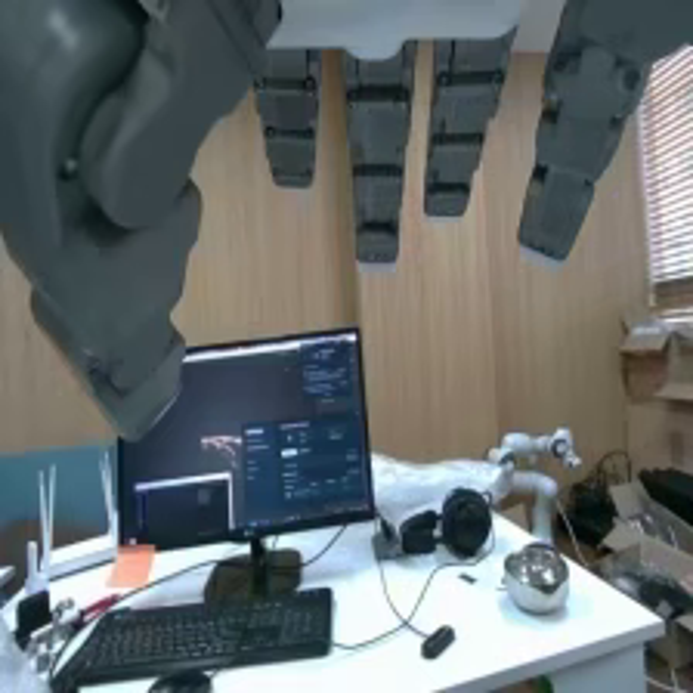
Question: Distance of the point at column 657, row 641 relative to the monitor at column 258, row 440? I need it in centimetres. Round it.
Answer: 195

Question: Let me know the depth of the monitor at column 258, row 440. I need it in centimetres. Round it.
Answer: 95

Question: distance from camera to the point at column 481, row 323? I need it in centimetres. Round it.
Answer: 273

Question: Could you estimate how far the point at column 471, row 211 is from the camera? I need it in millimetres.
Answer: 2761

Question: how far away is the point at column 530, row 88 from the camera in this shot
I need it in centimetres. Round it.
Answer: 328

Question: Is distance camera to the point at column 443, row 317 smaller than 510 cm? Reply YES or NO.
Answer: YES.

